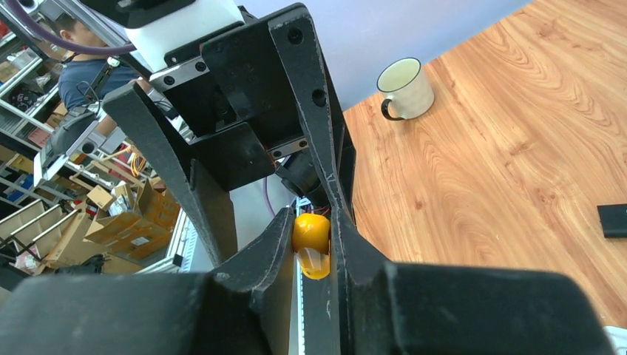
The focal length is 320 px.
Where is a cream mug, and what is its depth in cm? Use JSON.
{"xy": [404, 85], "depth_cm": 60.3}
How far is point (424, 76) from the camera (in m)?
0.589
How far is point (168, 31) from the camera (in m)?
0.162
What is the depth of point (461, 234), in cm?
45.0
